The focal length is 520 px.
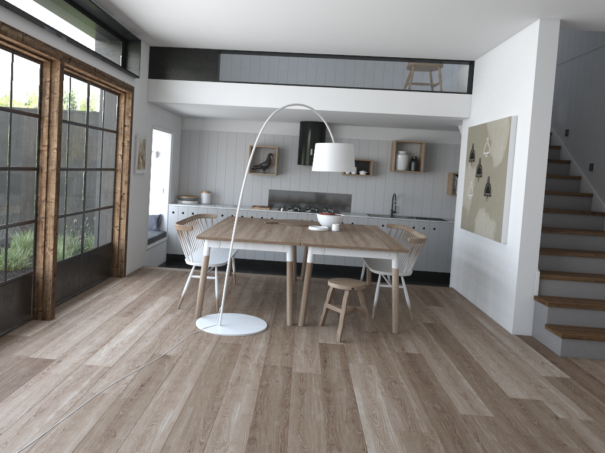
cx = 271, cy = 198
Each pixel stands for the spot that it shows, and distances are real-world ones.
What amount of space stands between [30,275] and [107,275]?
1.76m

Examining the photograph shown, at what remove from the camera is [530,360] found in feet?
13.5

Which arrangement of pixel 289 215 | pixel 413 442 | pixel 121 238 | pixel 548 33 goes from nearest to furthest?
pixel 413 442, pixel 548 33, pixel 121 238, pixel 289 215

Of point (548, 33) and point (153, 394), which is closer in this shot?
point (153, 394)

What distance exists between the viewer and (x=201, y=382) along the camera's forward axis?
10.9 feet

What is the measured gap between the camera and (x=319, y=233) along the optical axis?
5325 mm

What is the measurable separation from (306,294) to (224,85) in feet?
10.3

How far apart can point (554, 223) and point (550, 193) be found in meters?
0.41

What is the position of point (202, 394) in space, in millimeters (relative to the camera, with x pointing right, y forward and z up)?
(-416, 3152, -1184)

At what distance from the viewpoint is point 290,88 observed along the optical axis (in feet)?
21.4

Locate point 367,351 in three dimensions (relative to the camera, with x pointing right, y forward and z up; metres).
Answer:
(0.75, 4.08, -1.20)

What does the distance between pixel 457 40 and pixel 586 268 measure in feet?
8.59

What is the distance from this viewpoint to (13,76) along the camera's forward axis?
3.88 meters

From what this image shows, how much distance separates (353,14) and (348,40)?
981 mm

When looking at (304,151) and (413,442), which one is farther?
(304,151)

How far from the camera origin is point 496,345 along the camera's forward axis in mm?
4411

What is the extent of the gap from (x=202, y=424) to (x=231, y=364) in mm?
868

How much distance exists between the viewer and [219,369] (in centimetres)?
355

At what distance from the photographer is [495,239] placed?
5157 mm

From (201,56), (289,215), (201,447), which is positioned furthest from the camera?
(289,215)

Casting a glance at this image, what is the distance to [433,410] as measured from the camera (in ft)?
10.2

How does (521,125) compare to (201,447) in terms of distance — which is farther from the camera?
(521,125)

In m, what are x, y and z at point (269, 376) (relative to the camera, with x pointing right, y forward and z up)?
(-0.01, 3.48, -1.19)
